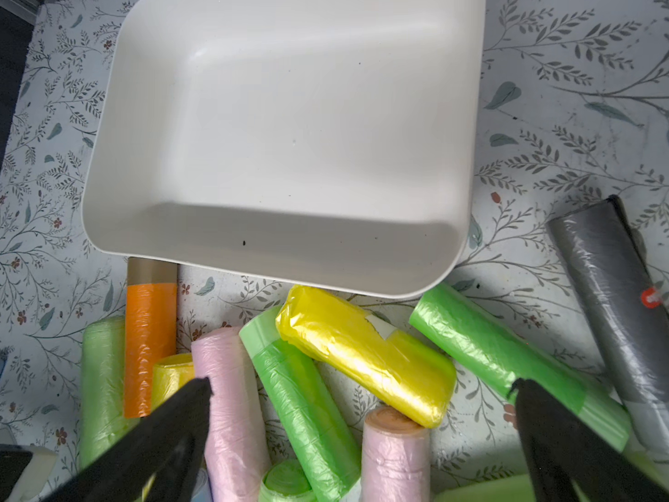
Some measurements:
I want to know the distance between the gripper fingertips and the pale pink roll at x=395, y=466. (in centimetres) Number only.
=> 16.8
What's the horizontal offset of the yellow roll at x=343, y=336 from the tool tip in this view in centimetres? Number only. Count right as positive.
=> -1.8
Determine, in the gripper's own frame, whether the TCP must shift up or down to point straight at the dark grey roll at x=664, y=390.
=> down
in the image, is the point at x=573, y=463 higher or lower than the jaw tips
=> lower
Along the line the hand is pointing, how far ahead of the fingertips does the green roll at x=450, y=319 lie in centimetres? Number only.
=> 11.2
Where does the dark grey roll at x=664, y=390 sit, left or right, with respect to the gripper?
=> right
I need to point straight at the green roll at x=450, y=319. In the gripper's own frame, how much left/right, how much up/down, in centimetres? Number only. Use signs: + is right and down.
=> 6.2, 7.4
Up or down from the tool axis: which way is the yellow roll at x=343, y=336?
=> down
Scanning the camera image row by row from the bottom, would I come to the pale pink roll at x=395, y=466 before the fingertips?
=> yes
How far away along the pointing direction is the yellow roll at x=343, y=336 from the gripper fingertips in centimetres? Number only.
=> 11.6
